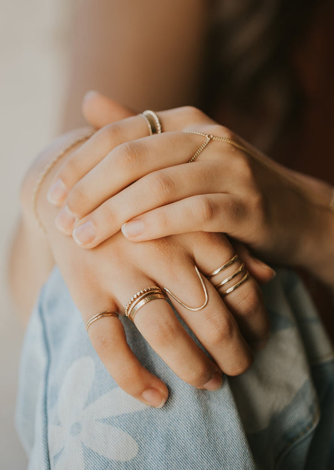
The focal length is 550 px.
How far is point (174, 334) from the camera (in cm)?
28.2
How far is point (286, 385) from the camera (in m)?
0.309
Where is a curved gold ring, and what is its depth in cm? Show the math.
Location: (187, 306)
Endpoints: (176, 301), (205, 288)
Apparent span = √((205 − 176)² + (301 − 288)²) = 32 px
Actual span ≈ 1.7 cm
Depth = focal length × actual span / apparent span = 550 × 1.7 / 32 = 29.2 cm
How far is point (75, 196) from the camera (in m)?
0.305
